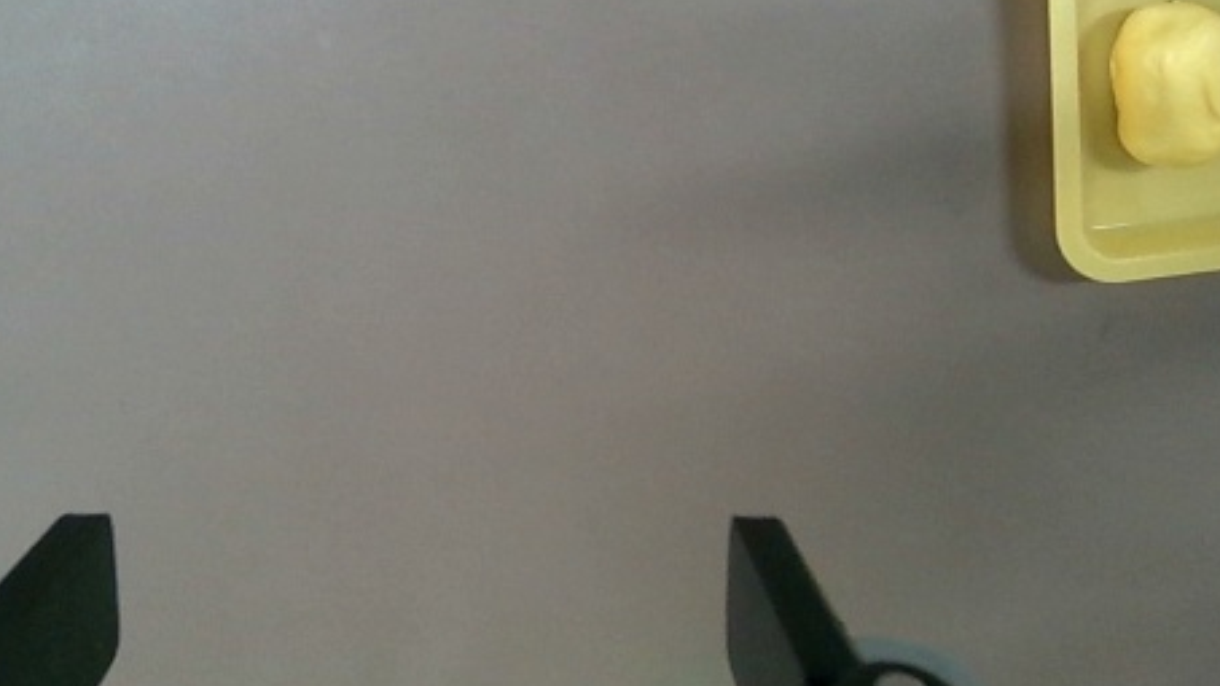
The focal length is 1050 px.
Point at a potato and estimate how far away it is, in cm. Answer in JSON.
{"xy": [1181, 82], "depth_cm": 54.5}
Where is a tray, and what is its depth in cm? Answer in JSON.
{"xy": [1207, 248], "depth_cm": 59.1}
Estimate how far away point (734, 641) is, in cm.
14.7
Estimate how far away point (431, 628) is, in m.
0.66
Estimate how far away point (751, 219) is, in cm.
60.7
